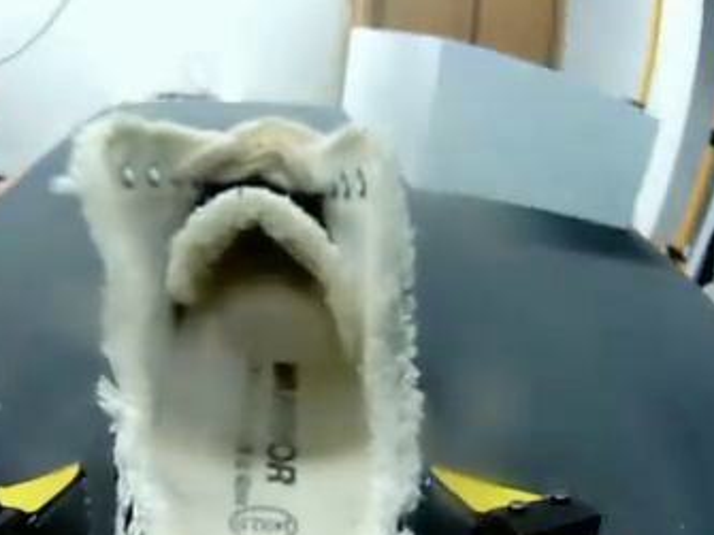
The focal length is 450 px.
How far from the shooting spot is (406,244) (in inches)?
4.66

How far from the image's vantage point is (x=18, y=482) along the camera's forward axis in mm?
105

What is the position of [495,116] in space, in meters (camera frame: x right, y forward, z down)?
(0.131, 0.386, -0.138)

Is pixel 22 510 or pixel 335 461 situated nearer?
pixel 22 510

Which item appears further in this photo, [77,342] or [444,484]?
[77,342]

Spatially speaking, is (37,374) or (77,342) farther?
(77,342)

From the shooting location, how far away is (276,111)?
63.8 centimetres

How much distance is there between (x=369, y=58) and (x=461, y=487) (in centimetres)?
56.7

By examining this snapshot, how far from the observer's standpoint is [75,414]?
136mm

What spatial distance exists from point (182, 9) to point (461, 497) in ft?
5.170

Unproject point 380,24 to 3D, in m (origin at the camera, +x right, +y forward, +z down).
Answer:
(0.110, 1.299, -0.772)

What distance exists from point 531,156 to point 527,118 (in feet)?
0.129

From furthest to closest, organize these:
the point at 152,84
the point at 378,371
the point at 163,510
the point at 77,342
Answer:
the point at 152,84
the point at 77,342
the point at 378,371
the point at 163,510

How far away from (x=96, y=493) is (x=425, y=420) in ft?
0.410

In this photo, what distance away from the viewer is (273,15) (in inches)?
52.23

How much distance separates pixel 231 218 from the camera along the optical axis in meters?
0.120

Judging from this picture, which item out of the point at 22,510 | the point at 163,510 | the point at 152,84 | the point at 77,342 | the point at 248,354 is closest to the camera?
the point at 22,510

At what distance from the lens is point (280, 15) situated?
133.1 centimetres

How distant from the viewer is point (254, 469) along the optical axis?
115 millimetres

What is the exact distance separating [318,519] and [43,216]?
0.293m

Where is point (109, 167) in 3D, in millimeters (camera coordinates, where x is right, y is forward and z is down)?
(-67, 110, -30)

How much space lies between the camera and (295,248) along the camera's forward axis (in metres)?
0.128

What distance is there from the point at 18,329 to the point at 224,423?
0.127 m
